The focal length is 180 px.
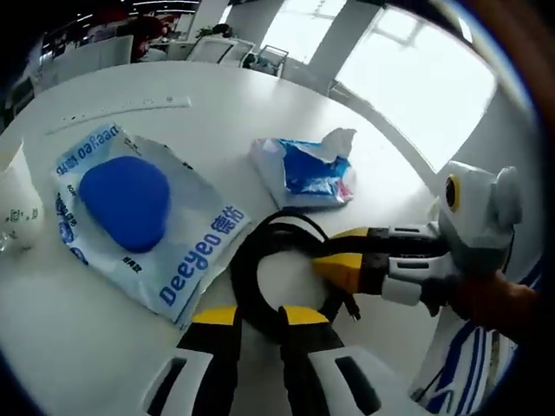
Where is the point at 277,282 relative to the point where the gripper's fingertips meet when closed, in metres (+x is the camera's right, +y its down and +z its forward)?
(0.008, 0.001, 0.020)

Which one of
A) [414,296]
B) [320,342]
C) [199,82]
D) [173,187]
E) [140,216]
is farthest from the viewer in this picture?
[199,82]

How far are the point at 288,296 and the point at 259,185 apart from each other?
114 mm

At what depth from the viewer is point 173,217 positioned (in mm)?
133

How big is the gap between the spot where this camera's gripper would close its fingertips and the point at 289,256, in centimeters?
4.6

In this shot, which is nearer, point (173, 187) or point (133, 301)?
point (133, 301)

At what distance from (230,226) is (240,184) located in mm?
57

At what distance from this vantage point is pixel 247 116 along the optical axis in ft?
0.886

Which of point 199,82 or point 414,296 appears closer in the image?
point 414,296

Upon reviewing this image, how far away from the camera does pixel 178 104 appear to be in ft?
0.776

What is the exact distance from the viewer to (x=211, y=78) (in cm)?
35.4

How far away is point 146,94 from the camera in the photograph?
23.4 cm

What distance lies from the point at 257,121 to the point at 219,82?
216mm

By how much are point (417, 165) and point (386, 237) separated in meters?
1.903

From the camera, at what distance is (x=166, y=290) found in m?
0.104

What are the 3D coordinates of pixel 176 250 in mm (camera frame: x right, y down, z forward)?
(-67, 22, 120)

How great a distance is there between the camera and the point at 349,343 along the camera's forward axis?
0.131 metres

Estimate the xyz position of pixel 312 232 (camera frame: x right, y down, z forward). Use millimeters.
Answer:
(44, 13, 184)

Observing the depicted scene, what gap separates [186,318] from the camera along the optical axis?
103 millimetres

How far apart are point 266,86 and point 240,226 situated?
0.475 meters

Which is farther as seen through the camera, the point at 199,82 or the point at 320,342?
the point at 199,82

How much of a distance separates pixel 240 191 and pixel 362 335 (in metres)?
0.192

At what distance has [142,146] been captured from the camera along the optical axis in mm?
149

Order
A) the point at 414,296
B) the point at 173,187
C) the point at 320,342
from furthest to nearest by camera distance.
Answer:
the point at 173,187 > the point at 414,296 > the point at 320,342

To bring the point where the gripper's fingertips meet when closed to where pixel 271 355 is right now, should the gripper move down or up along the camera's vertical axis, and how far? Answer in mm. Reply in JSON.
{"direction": "down", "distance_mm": 50}

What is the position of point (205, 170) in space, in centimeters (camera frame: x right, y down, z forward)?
(-6.6, -5.2, 17.8)

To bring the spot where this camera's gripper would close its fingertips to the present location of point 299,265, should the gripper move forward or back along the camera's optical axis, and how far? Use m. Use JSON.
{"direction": "forward", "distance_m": 0.037}
